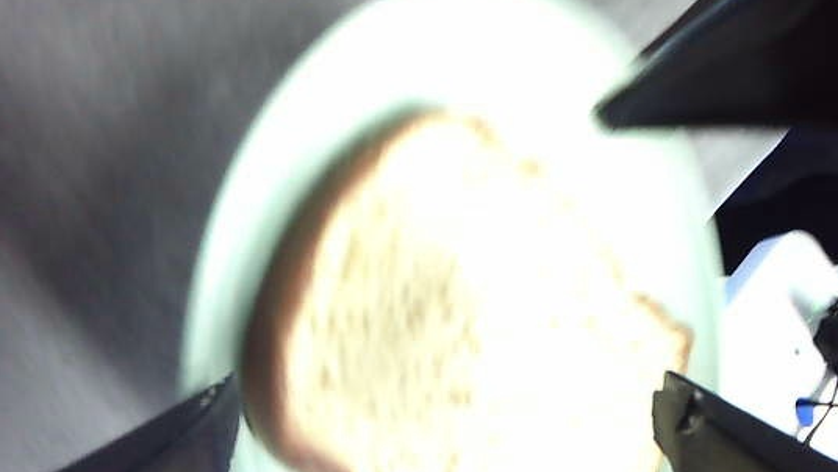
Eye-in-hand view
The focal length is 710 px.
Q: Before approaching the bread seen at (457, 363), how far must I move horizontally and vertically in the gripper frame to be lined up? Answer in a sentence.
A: It's 0.2 centimeters right and 2.1 centimeters down in the gripper's frame.
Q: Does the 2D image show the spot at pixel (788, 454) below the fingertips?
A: Yes.
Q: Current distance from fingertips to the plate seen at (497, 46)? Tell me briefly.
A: It's 14.0 centimeters.
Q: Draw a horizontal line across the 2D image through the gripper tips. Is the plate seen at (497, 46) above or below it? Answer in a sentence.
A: The plate seen at (497, 46) appears above the gripper tips in the 2D image.
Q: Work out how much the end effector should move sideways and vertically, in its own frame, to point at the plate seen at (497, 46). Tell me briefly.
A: Go 1.6 centimeters right and 5.4 centimeters up.
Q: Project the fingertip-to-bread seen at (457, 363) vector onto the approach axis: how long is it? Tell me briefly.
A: Still 5.0 centimeters.
